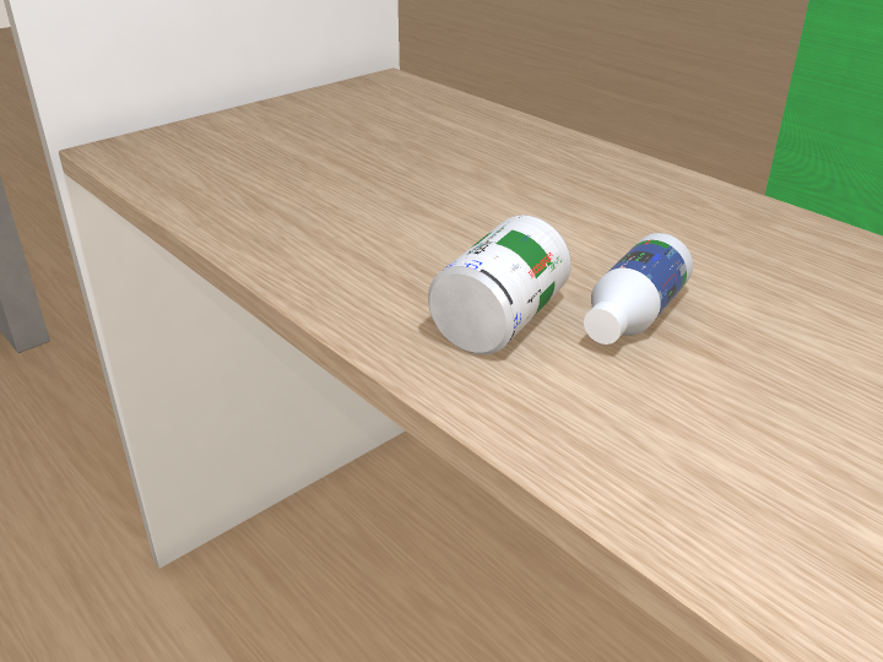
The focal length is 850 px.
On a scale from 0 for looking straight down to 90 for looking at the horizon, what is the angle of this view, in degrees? 57°.
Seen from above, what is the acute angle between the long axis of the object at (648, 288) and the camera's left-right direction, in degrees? 56°.
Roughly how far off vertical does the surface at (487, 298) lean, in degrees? 0°.
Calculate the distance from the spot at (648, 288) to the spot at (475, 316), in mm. 135 mm.
